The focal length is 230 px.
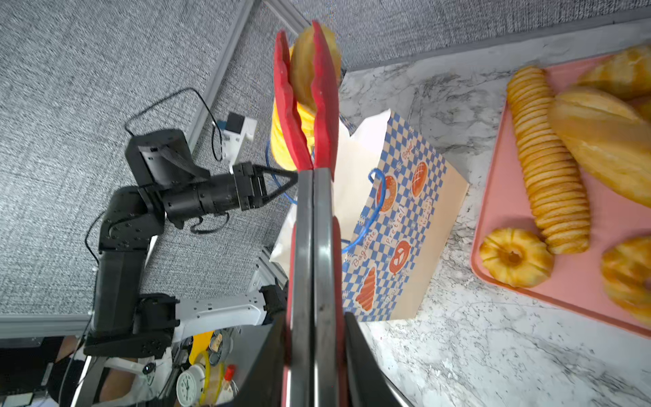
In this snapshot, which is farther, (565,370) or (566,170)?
(566,170)

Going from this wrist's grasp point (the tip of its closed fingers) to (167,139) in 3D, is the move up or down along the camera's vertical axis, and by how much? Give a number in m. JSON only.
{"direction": "up", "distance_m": 0.119}

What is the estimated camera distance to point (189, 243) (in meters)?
0.754

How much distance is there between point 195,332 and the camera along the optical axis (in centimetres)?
47.6

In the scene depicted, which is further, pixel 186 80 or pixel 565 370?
pixel 186 80

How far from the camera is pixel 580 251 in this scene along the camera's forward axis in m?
0.320

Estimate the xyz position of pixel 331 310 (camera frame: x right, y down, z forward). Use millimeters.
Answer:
(5, 37, 80)

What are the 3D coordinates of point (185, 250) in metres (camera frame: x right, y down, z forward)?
(-0.432, 0.170, 0.751)

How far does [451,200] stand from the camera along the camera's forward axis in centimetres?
42.7

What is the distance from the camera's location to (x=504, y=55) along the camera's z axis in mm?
486

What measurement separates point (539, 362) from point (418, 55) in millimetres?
686

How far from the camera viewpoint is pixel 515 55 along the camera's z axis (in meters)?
0.470

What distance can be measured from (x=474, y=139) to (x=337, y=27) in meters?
0.547

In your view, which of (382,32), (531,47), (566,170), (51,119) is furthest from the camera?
(382,32)

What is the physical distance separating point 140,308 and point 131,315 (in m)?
0.031

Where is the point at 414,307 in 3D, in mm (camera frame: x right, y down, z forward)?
(190, 202, 442)

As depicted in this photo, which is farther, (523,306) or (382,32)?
(382,32)

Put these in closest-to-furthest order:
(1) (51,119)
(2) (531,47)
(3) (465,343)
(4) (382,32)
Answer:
(3) (465,343)
(2) (531,47)
(1) (51,119)
(4) (382,32)

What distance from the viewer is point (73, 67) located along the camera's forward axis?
513 millimetres

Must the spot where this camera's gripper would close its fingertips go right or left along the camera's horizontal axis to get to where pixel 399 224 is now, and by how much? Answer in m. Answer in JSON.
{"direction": "right", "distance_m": 0.123}

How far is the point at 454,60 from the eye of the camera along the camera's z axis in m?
0.565

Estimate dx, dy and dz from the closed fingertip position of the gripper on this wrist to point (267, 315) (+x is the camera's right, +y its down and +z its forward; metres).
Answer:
(-0.122, 0.232, 0.477)

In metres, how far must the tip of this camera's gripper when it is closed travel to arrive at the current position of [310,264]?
0.027

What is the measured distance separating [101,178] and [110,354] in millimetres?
424

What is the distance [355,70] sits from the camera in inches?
33.09

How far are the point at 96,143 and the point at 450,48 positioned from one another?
3.057 feet

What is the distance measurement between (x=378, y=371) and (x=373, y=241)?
25.2 centimetres
